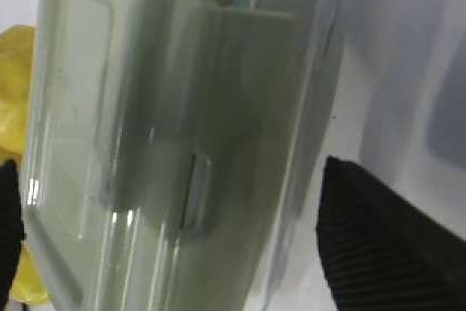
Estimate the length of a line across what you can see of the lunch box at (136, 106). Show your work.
Real size ≈ 9.7 cm
Endpoints: (31, 96), (325, 126)
Size in the image = √((325 - 31)² + (126 - 96)²) = 296 px
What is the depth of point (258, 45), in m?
0.115
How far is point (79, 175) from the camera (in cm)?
15.5
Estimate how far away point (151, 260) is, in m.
0.124
